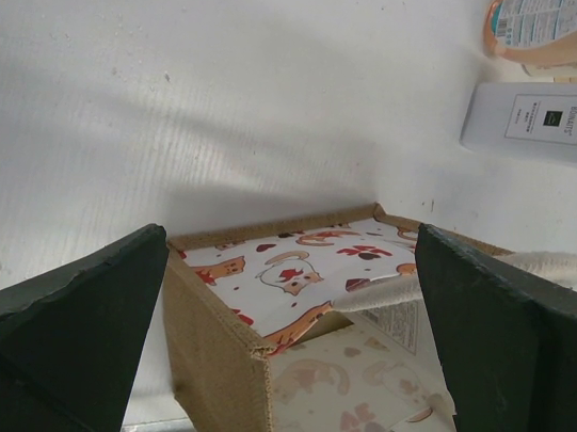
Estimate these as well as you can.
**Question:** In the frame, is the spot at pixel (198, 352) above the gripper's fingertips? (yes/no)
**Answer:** No.

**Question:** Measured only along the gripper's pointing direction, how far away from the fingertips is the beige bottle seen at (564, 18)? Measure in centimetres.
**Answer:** Close to 28.6 centimetres.

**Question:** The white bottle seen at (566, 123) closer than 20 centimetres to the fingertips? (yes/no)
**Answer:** no

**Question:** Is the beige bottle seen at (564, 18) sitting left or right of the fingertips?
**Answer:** Right for the beige bottle seen at (564, 18).

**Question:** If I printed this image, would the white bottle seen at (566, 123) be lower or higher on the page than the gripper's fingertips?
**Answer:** In the image, the white bottle seen at (566, 123) appears higher than the gripper's fingertips.

